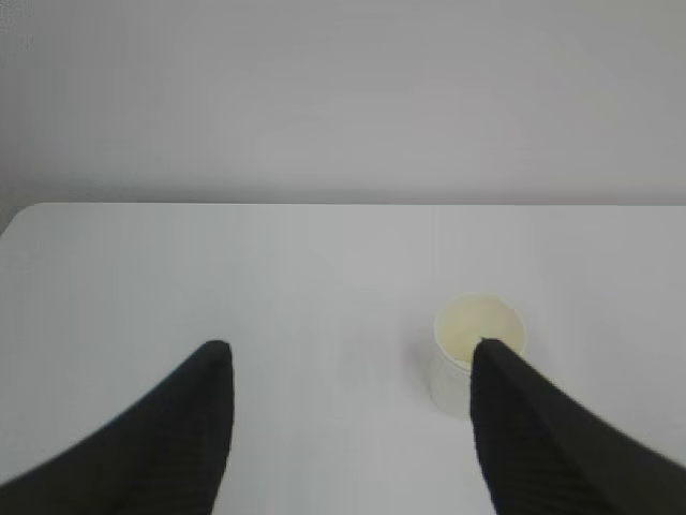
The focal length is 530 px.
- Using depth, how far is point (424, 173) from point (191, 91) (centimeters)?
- 27.8 centimeters
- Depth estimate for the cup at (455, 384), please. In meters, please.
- 0.393 meters
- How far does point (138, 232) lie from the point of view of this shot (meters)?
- 0.590 meters
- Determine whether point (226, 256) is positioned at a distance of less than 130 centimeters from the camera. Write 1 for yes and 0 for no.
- 1
